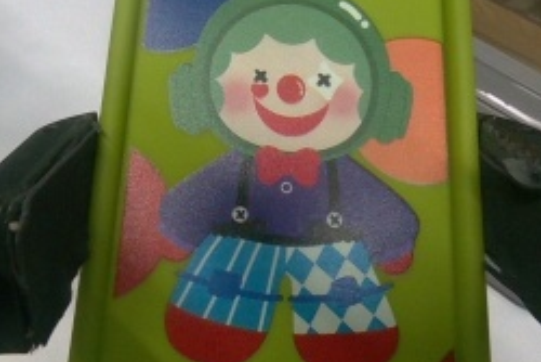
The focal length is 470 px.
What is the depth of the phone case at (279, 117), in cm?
8.5
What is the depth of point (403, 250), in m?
0.079
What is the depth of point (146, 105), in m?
0.088
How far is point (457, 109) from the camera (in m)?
0.083
